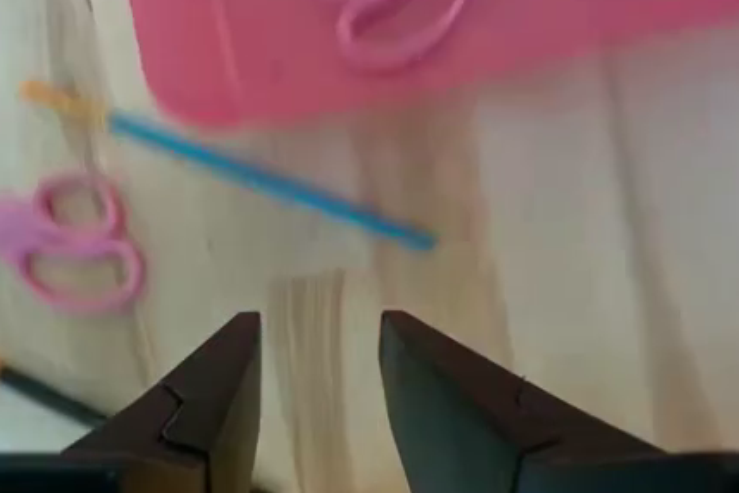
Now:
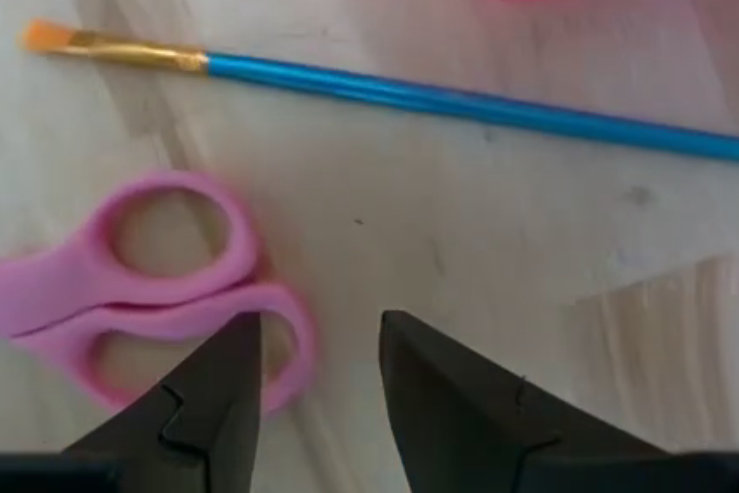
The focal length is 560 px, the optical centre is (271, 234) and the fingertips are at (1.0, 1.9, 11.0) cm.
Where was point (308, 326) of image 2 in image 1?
[139, 265]
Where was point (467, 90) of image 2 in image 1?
[237, 161]
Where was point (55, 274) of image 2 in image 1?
[16, 215]
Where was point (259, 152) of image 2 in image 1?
[131, 173]
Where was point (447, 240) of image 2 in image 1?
[216, 236]
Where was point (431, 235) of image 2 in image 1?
[209, 232]
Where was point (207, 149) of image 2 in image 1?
[105, 166]
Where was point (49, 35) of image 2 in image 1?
[35, 89]
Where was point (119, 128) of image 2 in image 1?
[63, 146]
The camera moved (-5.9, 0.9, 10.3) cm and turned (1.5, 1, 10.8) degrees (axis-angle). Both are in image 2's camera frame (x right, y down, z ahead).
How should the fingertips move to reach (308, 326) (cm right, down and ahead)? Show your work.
Match in image 1: (139, 265)
Lens distortion: small
Corrected for the turn = (139, 265) rotated by (-1.5, -1, -10.8) degrees = (138, 305)
Disparity in x = 138 - 308 = -170 px
Pixels from centre = 138 - 271 = -133 px
Depth = (focal length * move right - pixels from centre * move ahead) / disparity = (560 * (-5.9) - (-133) * 10.3) / (-170) = (-3304 - (-1369.9)) / (-170) = -1934.1 / (-170) = 11.4 cm
Right of the camera = (x - centre x) * depth / focal length = (308 - 271) * 11.4 / 560 = 0.8 cm
Down from the camera = (y - centre y) * depth / focal length = (326 - 234) * 11.4 / 560 = 1.9 cm
Offset = (right, down, depth) - fingertips = (0.8, 1.9, 11.4) - (1.0, 1.9, 11.0) = (-0.2, 0.0, 0.4) cm
Would the fingertips close on that exact spot? yes
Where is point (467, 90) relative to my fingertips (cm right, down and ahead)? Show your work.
Match in image 1: (237, 161)
Lens distortion: small
Corrected for the turn = (237, 161) rotated by (-1.5, -1, -10.8) degrees = (216, 184)
Disparity in x = 216 - 467 = -251 px
Pixels from centre = 216 - 271 = -55 px
Depth = (focal length * move right - pixels from centre * move ahead) / disparity = (560 * (-5.9) - (-55) * 10.3) / (-251) = (-3304 - (-566.5)) / (-251) = -2737.5 / (-251) = 10.9 cm
Right of the camera = (x - centre x) * depth / focal length = (467 - 271) * 10.9 / 560 = 3.8 cm
Down from the camera = (y - centre y) * depth / focal length = (90 - 234) * 10.9 / 560 = -2.8 cm
Offset = (right, down, depth) - fingertips = (3.8, -2.8, 10.9) - (1.0, 1.9, 11.0) = (2.8, -4.7, -0.1) cm
Would the fingertips close on that exact spot? no
